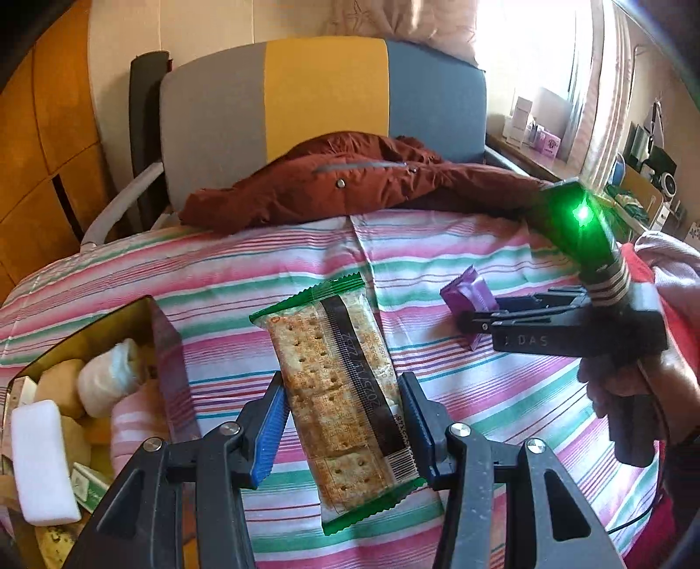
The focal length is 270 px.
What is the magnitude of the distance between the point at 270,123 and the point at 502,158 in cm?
77.1

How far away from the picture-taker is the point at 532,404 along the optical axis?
0.179 meters

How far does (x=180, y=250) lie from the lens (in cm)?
29.4

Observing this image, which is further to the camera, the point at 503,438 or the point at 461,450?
the point at 503,438

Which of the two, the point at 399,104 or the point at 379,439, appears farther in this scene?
the point at 399,104

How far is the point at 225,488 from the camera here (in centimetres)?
5.1

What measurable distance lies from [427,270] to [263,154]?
26.99 inches

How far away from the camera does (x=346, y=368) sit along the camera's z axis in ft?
0.363

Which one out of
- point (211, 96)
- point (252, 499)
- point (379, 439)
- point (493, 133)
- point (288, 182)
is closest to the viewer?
point (379, 439)

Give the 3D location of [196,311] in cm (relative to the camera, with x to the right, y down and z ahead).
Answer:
(-14.2, 0.6, 23.1)

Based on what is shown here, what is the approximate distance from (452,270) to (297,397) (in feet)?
0.786

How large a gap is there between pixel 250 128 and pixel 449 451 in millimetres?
870

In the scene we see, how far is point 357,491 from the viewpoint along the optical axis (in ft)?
0.286

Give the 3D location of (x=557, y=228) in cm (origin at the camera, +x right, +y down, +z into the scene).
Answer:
(35.1, -12.8, 32.8)

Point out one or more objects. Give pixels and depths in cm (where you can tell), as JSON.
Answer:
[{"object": "striped cloth", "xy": [438, 245], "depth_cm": 30.6}, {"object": "small green-and-white packet", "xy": [88, 484]}, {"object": "white block", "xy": [42, 464]}, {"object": "chair", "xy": [324, 96], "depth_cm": 61.4}, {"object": "white roll", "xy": [112, 377]}]

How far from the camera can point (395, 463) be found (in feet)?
0.304

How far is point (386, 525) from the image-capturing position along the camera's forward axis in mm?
125

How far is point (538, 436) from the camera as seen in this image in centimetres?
15.9
